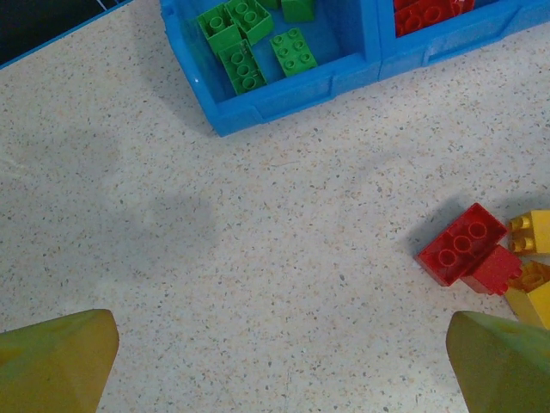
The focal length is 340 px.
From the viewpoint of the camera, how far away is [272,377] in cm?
27.9

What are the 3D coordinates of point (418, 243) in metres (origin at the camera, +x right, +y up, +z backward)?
(0.122, -0.032, -0.284)

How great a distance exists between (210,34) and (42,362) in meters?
0.33

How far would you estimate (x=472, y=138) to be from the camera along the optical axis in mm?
297

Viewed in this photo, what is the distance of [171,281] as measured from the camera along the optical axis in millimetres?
315

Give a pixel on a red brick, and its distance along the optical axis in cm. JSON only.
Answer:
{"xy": [461, 243], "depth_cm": 25.9}

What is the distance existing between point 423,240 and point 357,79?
0.15 metres

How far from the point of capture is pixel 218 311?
0.986ft

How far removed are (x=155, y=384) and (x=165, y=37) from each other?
14.48 inches

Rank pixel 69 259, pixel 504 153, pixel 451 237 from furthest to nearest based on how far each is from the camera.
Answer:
1. pixel 69 259
2. pixel 504 153
3. pixel 451 237

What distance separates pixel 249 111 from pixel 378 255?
16.6 centimetres

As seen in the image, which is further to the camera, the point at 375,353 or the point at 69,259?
the point at 69,259

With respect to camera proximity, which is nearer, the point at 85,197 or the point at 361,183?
the point at 361,183

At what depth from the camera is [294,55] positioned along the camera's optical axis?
321mm

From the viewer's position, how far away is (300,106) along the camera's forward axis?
30.4 centimetres

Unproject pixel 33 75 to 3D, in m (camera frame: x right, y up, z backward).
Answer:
(-0.299, 0.162, -0.411)

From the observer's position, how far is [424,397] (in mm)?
256

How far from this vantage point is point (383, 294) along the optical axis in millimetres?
279
